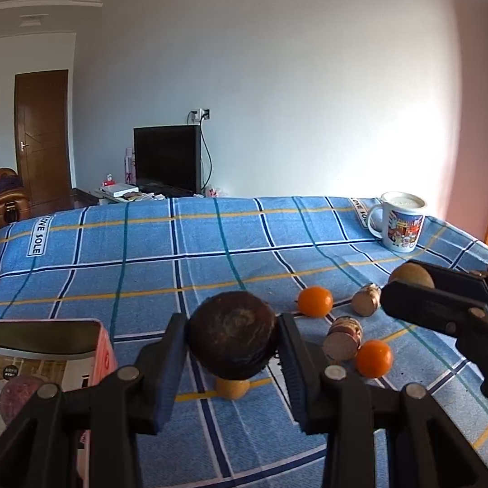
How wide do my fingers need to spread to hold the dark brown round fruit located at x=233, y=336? Somewhere near 3.7 centimetres.
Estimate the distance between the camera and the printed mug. 41.9 centimetres or so.
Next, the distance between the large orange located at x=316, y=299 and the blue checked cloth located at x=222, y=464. That's roughly 19.4 centimetres.
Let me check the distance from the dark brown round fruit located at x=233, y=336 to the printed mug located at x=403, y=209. I'd say 45.0 centimetres.
